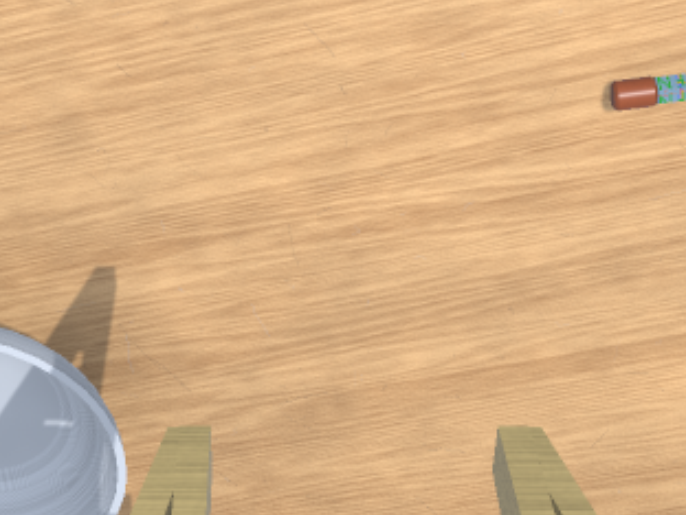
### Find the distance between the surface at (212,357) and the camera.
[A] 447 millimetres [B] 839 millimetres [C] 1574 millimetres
A

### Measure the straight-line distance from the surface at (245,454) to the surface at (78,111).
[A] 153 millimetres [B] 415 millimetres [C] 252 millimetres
A

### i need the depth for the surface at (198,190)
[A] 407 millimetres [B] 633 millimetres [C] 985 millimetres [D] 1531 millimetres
A

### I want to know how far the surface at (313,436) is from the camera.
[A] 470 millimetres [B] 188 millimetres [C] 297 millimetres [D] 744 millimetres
A

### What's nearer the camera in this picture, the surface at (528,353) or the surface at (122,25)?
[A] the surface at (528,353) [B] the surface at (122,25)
B

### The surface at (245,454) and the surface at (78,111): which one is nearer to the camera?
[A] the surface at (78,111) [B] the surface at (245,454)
A

